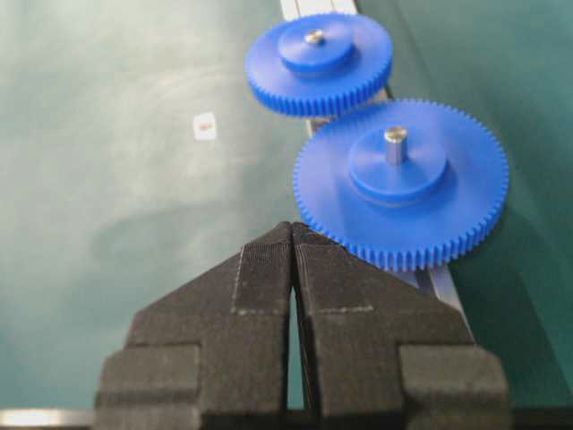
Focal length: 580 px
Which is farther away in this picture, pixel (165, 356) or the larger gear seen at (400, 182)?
larger gear seen at (400, 182)

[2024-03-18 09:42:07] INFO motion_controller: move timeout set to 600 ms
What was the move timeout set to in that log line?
600 ms

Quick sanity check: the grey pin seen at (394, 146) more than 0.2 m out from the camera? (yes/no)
Yes

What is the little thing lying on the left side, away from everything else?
It's a small white square with a reddish mark in its middle.

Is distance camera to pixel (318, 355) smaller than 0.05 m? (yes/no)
No

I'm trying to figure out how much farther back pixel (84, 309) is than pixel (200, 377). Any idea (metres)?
0.293

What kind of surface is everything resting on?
Everything rests on a smooth, slightly shiny dark green surface.

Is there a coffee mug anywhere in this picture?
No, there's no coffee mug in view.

